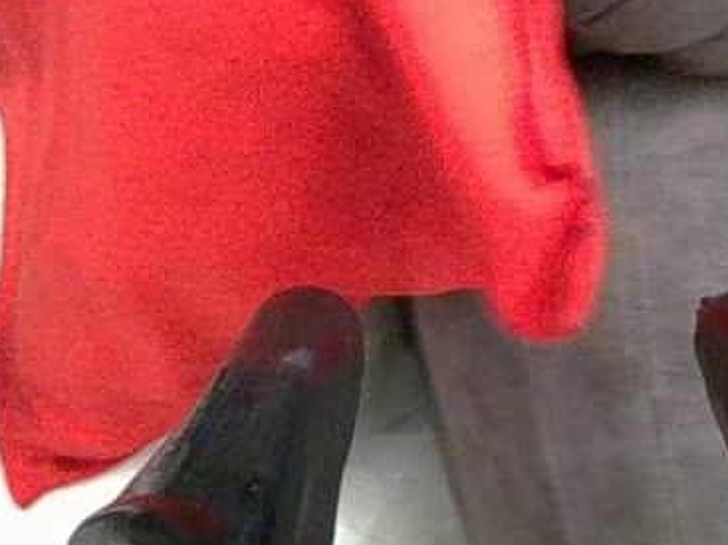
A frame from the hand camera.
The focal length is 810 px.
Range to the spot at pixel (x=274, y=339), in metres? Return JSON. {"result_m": 0.081}
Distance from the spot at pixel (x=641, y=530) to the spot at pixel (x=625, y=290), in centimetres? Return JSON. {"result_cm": 6.4}
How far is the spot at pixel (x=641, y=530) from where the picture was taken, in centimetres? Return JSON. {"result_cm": 21.0}
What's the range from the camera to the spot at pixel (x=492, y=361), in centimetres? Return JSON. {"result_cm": 23.7}
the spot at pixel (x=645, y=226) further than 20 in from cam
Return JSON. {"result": false}
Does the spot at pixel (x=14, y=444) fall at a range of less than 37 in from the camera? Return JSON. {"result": true}
